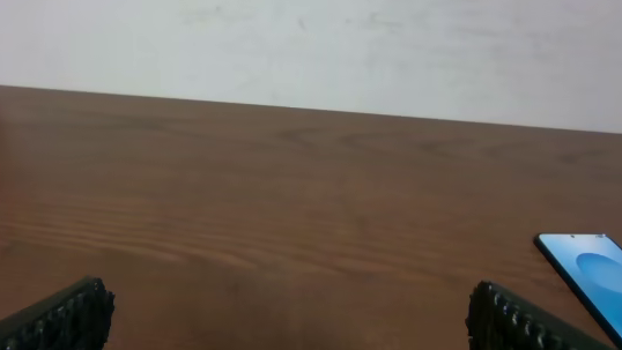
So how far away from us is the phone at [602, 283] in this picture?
12.9 inches
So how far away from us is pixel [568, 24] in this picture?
21.4 inches
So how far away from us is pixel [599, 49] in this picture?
22.1 inches
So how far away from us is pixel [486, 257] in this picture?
14.0 inches
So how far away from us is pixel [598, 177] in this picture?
19.8 inches
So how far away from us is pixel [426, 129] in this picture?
22.9 inches
